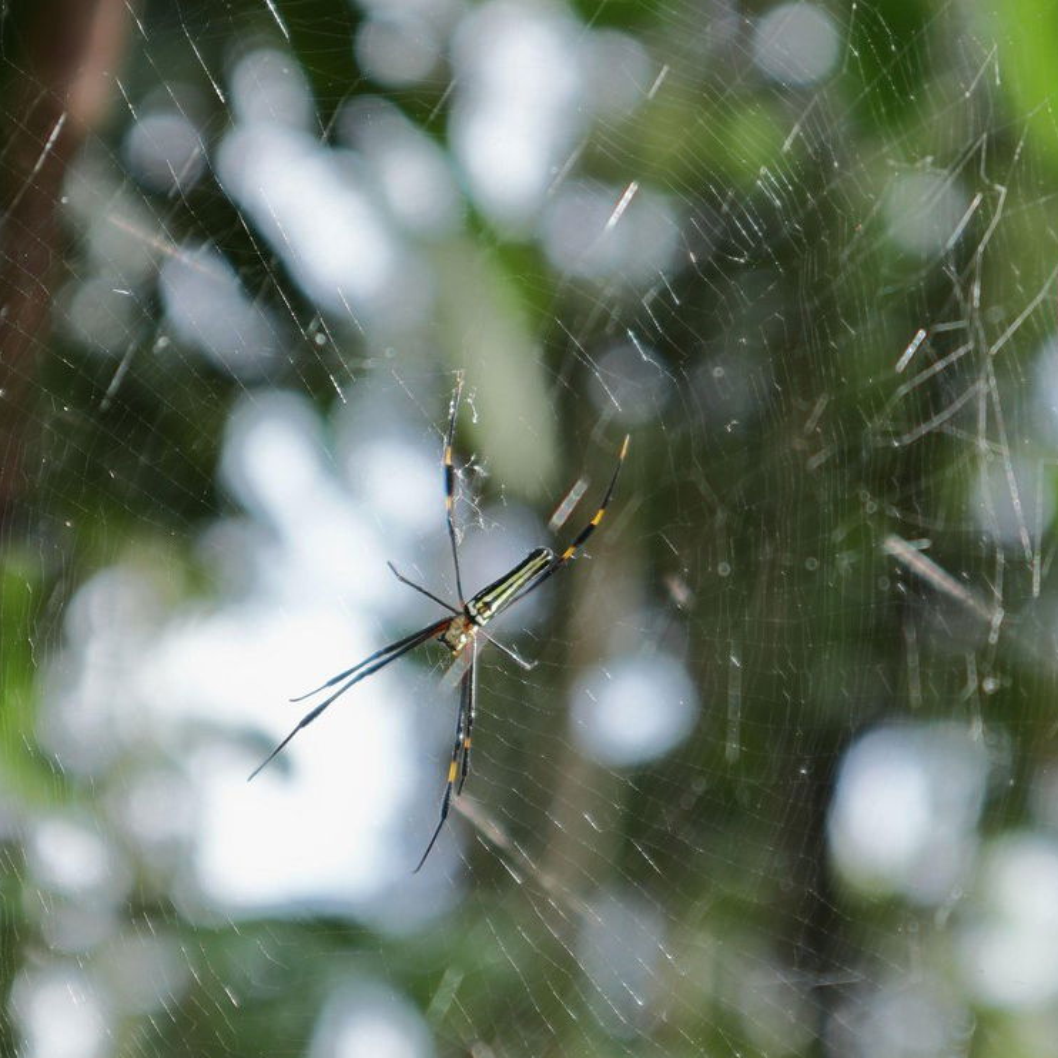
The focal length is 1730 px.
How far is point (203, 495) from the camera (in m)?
0.356
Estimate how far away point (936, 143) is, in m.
0.384
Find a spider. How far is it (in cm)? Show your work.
Location: (458, 619)
Endpoints: (417, 866), (622, 439)
Size in the image = √((622 − 417)² + (866 − 439)²) = 474 px
Physical size ≈ 12.0 cm
Depth = focal length × physical size ÷ size in the image = 1730 × 12.0 ÷ 474 = 43.8 cm
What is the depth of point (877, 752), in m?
0.426
